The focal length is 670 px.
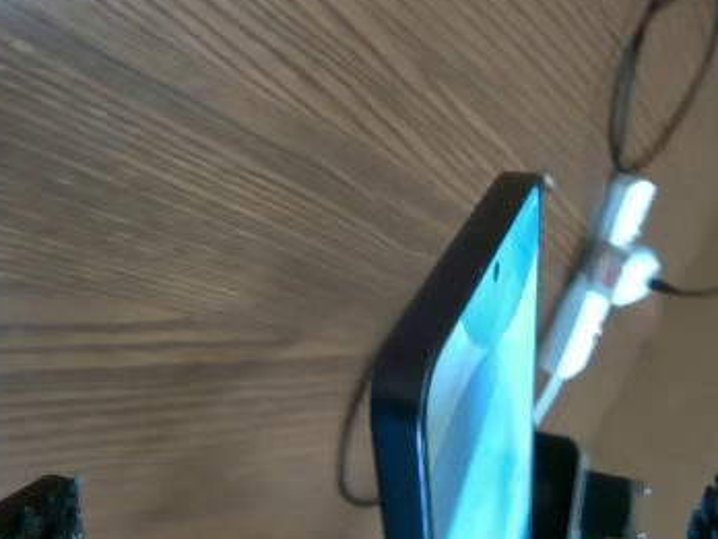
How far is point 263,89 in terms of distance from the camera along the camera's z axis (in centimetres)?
28.9

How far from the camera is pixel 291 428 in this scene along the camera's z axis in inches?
16.34

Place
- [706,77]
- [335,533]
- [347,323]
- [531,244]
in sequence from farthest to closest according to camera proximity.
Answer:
[706,77]
[335,533]
[347,323]
[531,244]

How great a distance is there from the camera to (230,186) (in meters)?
0.30

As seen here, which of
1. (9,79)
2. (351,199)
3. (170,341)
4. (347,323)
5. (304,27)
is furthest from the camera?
(347,323)

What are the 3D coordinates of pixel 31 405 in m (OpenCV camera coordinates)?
(-0.134, 0.056, 0.276)

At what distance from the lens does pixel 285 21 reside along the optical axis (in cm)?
28.2

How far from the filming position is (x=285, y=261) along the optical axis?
0.34 metres

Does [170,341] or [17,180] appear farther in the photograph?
[170,341]

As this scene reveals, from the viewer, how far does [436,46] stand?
35.5cm

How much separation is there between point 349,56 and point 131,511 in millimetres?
252

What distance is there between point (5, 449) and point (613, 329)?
0.70 meters

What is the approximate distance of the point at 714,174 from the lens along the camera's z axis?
0.82 metres

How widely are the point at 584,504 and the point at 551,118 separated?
0.31 metres

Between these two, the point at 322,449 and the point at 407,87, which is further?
the point at 322,449

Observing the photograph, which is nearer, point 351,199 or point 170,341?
point 170,341

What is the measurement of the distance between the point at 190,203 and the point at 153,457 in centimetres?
13.6

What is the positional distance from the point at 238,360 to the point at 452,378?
26.9 cm

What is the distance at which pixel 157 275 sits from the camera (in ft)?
0.96

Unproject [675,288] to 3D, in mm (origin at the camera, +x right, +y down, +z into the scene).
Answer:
(443, 26, 923)

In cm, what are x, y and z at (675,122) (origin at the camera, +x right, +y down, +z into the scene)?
(31.0, -14.3, 64.7)

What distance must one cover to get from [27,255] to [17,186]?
27 mm

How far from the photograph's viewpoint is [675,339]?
915 mm
